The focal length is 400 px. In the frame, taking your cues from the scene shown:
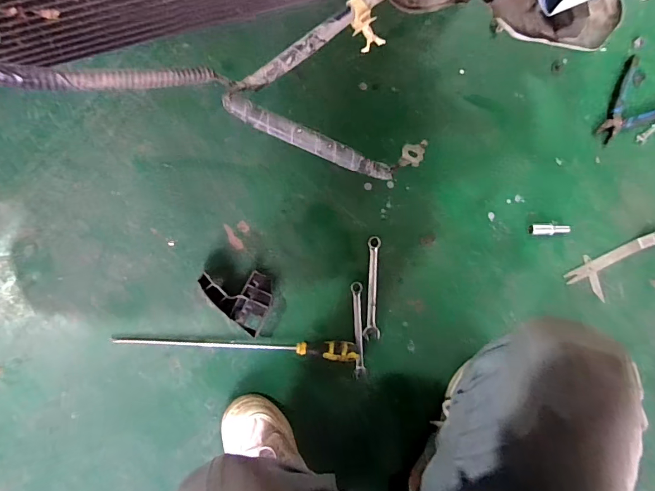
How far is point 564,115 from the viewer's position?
2.654ft

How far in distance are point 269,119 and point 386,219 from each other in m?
0.54

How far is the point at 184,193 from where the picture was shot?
26.89 inches

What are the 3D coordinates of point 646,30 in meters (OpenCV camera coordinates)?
(0.685, -0.462, 0.868)

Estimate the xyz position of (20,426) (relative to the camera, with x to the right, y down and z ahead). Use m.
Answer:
(-0.456, 0.269, 0.599)

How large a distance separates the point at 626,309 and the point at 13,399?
1071 mm

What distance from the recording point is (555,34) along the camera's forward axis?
501mm

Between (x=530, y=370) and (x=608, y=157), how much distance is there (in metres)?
0.70

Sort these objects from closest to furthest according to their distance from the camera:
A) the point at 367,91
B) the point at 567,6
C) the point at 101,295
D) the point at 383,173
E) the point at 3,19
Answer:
the point at 383,173 < the point at 567,6 < the point at 3,19 < the point at 101,295 < the point at 367,91

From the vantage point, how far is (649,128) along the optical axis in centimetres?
84.7

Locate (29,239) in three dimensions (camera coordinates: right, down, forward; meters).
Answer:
(-0.471, -0.010, 0.636)

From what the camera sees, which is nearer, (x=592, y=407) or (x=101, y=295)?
(x=592, y=407)

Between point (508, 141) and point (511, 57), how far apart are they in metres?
0.16

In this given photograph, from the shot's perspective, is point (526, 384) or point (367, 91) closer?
point (526, 384)

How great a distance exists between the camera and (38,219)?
0.64m

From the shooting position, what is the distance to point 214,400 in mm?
644

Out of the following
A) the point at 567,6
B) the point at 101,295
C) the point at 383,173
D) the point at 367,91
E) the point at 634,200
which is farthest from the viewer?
the point at 634,200

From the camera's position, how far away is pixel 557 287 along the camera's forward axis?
2.519ft

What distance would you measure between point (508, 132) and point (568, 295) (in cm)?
33.4

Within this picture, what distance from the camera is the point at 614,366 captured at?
31.8 cm

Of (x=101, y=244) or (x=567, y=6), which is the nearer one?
(x=567, y=6)

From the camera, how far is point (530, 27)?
50.4 cm

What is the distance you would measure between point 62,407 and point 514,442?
0.62m
